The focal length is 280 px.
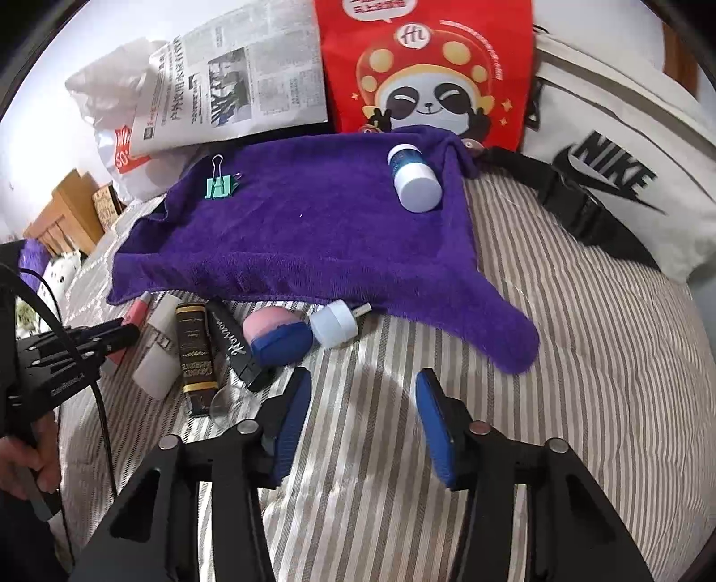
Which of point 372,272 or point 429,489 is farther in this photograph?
point 372,272

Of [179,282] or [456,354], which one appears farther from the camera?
[179,282]

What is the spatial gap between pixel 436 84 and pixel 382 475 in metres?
0.334

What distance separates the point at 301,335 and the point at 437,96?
27.3cm

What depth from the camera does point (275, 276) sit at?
0.527 ft

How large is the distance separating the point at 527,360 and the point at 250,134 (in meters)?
0.363

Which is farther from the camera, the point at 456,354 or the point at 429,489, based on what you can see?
the point at 456,354

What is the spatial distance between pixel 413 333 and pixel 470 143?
24.4cm

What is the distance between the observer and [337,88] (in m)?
0.239

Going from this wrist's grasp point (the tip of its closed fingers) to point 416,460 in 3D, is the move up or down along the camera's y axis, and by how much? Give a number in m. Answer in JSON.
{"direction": "down", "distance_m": 0.041}

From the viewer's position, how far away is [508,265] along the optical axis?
0.185 m

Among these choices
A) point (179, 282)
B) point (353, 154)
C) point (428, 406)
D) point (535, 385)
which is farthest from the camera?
point (353, 154)

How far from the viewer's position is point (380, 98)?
0.239 meters

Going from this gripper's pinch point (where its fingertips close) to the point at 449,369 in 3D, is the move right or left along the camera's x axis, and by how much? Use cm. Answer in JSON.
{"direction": "right", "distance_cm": 4.6}

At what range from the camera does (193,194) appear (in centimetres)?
27.8

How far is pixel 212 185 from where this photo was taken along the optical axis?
0.275 metres

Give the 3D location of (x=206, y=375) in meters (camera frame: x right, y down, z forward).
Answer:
(-0.095, 0.043, 0.144)

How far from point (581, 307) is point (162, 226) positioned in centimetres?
41.2

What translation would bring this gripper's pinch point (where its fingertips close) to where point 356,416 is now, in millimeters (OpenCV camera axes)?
(-5, 22, 7)

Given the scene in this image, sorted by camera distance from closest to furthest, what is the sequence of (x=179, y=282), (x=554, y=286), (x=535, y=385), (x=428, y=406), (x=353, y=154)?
(x=428, y=406) < (x=535, y=385) < (x=554, y=286) < (x=179, y=282) < (x=353, y=154)

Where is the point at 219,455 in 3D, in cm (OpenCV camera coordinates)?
(-4.1, 4.2, 6.1)

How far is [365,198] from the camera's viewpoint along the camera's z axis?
24.0cm

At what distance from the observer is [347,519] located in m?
0.104

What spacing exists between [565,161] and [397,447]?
31.0 centimetres

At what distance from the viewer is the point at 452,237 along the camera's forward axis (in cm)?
16.2

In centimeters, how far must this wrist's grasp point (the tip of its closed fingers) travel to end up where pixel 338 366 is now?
2.9

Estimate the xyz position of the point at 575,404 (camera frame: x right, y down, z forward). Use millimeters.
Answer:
(126, 59, 120)
